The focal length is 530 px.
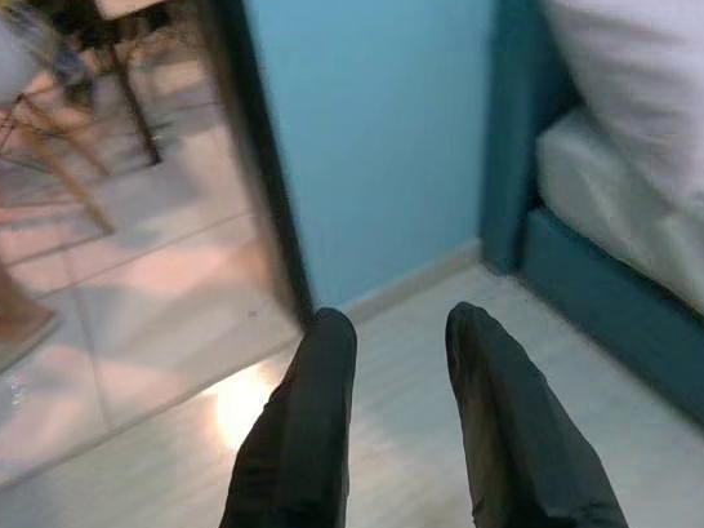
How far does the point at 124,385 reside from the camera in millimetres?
1083

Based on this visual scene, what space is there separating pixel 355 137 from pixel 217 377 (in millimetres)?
562

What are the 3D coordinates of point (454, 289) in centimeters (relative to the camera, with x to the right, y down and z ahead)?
(22.7, 5.8, 116.8)

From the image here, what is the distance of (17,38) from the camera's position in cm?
117.3

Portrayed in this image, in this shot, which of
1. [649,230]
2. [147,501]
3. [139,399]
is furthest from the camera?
[139,399]

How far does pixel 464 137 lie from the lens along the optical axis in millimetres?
968

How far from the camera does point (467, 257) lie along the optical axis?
1182 millimetres

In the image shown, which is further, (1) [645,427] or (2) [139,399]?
(2) [139,399]

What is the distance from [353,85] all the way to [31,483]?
2.959 feet

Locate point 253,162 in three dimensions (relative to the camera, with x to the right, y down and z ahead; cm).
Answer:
(-15.7, -16.2, 83.9)

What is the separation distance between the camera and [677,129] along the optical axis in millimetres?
668

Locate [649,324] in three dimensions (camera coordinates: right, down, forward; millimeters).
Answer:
(488, 100, 860)

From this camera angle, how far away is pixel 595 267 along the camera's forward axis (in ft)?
2.977

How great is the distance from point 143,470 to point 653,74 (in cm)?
101.2

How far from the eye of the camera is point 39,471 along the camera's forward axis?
95.2cm

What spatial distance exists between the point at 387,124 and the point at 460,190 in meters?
0.248

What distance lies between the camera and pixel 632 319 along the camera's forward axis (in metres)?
0.887

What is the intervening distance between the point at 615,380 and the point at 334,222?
587 mm

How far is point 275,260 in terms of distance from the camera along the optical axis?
3.346 feet

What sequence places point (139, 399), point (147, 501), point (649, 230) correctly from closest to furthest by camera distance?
1. point (649, 230)
2. point (147, 501)
3. point (139, 399)

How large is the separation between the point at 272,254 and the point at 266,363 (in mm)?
233

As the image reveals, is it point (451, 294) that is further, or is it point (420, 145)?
point (451, 294)
